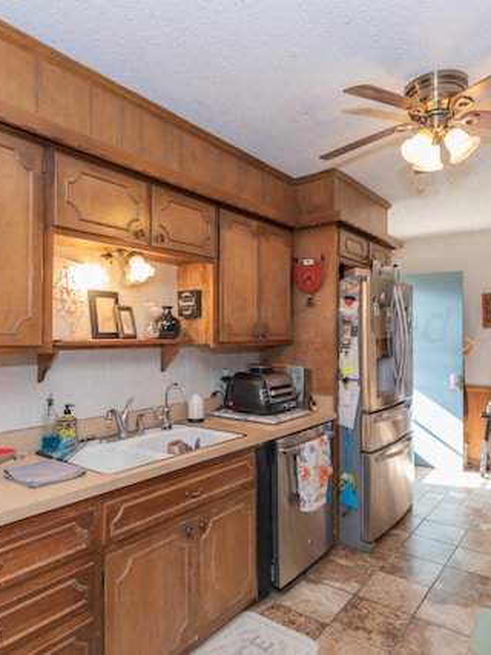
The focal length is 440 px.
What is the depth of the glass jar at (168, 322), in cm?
235.7
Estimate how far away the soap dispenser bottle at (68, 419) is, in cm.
197.8
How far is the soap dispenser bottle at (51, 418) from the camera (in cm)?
199.0
